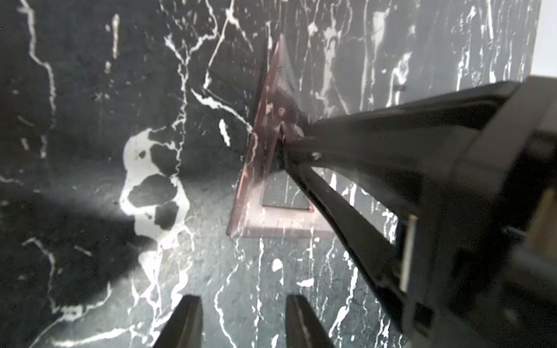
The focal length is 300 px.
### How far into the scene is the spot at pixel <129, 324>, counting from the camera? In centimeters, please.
10.8cm

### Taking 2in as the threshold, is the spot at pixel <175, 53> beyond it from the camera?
Yes

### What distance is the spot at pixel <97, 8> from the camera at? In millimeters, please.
79mm

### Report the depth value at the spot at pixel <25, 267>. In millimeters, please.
81mm

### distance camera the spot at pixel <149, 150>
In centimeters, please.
9.9cm

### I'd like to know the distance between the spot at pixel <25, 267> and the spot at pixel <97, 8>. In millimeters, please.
74mm

